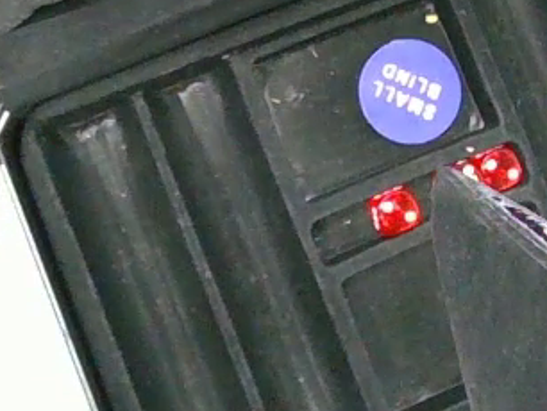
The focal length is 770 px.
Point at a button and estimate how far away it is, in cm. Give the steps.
Position in the image: (410, 90)
Edge pixels: (410, 38), (410, 145)
Span in pixels = 145 - 38 = 107 px
Actual span: about 4.9 cm
Distance from the camera = focal length * actual span / span in pixels = 770 * 4.9 / 107 = 35.3 cm
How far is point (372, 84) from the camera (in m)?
0.35
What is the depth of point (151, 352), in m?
0.33
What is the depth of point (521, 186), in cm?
33.9
